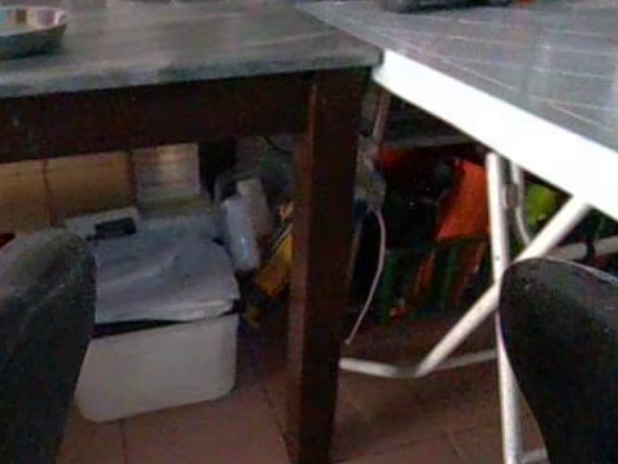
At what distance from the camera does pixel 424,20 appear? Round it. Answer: 85 cm
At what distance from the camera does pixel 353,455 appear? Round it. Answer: 113 cm
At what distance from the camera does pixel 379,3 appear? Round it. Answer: 93 cm
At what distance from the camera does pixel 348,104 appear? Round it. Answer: 74 cm
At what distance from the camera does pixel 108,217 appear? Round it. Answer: 117 cm
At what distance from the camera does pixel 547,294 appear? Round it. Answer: 9 cm
